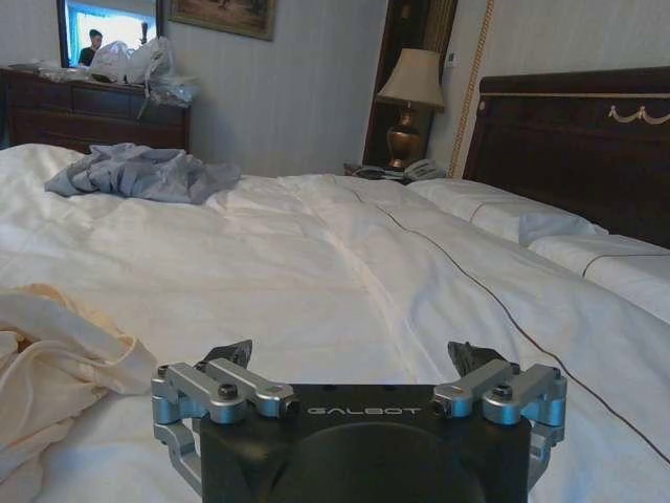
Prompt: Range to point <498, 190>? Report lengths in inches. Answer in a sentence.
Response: Measured from the camera, point <498, 190> is 75.7 inches away.

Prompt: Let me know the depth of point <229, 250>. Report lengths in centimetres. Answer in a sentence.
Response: The camera is separated from point <229, 250> by 86.8 centimetres.

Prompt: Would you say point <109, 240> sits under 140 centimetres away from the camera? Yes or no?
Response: yes

